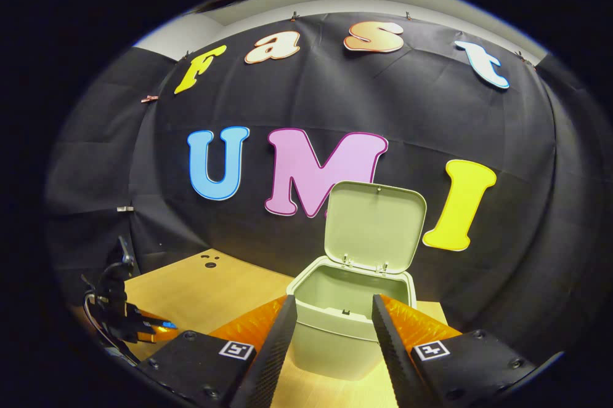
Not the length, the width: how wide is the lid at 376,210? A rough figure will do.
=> 19 centimeters
